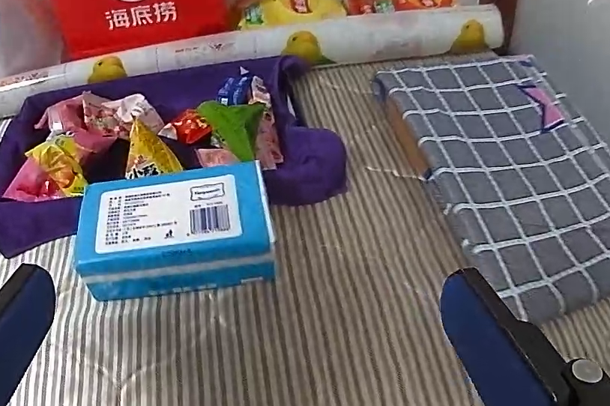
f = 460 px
Operator: To reach the paper roll near x=454, y=28, which way would the blue tissue pack near x=183, y=231 need to slide across the image, right or left?
Robot: right
Operator: Which way does the paper roll near x=454, y=28 need to move relative to the camera to reach the blue tissue pack near x=183, y=231, farther or closer?
Robot: closer
Operator: Is the blue tissue pack near x=183, y=231 thinner than 20 centimeters in width?
Robot: Yes
Operator: Up or down: where is the blue tissue pack near x=183, y=231 in the image relative to the paper roll near x=454, y=28?
Robot: down
